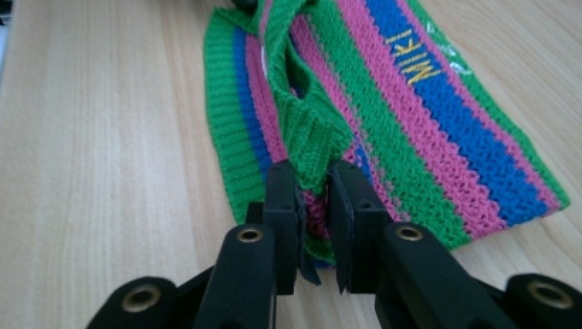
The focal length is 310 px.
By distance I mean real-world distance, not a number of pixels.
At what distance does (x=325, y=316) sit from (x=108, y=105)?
14.1 cm

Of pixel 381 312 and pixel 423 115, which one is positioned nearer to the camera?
pixel 381 312

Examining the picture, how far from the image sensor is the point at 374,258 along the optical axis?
0.245ft

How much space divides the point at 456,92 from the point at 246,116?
0.10 metres

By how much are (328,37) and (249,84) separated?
5.1 centimetres

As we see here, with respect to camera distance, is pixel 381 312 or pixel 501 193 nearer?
pixel 381 312

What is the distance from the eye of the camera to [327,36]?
0.17m

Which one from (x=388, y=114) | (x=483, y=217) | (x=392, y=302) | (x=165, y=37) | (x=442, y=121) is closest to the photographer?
(x=392, y=302)

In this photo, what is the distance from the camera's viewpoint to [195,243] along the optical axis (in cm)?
12.4

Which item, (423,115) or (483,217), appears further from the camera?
(423,115)

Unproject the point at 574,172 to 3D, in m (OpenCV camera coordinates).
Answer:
(0.138, 0.004, 0.152)

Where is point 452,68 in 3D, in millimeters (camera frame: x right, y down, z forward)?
(78, -46, 150)

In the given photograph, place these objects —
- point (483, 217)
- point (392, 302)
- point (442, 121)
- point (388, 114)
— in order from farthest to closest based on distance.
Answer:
point (388, 114)
point (442, 121)
point (483, 217)
point (392, 302)

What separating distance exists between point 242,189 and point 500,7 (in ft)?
0.71

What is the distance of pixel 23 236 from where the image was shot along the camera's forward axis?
12.2 cm

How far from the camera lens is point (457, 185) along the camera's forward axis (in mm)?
109

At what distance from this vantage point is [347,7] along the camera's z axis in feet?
0.56

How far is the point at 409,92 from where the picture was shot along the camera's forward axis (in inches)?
5.79

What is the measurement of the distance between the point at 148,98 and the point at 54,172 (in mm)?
54

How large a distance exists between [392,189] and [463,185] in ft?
0.08

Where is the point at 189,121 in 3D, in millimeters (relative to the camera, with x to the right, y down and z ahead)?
(-50, -21, 151)

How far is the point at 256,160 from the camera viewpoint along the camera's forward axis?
0.426 ft

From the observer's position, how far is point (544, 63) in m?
0.19
